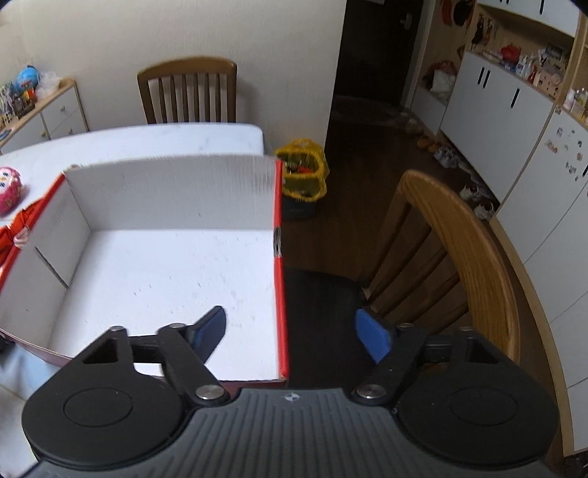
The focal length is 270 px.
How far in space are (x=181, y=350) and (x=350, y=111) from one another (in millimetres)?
2672

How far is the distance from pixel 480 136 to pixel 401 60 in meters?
1.334

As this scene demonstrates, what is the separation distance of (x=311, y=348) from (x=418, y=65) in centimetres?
286.4

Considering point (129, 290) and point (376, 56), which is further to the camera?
point (376, 56)

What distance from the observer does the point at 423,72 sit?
2.172 m

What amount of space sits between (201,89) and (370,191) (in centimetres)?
110.3

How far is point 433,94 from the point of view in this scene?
81.29 inches

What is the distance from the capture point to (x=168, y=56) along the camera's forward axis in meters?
0.897

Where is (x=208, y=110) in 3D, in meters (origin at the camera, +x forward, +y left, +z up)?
(1.056, 0.369, 0.593)

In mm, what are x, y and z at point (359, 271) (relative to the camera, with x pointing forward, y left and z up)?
(1220, -303, -112)

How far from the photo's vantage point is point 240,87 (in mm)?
1069

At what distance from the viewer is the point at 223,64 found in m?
0.872

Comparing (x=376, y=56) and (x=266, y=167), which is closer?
(x=266, y=167)

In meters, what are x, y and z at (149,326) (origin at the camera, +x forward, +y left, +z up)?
(0.250, 0.149, -0.083)

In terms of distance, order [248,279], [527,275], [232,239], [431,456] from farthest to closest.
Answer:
[527,275]
[232,239]
[248,279]
[431,456]

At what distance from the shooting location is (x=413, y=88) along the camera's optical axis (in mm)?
2330

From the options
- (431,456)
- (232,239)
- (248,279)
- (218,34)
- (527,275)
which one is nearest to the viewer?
(431,456)

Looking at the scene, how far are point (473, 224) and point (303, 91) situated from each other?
1036 mm

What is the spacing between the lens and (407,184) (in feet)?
1.534

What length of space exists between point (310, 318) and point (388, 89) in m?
2.794

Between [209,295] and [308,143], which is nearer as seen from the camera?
[209,295]

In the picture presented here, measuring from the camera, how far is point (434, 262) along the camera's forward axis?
0.451 meters

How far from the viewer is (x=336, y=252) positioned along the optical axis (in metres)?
1.277
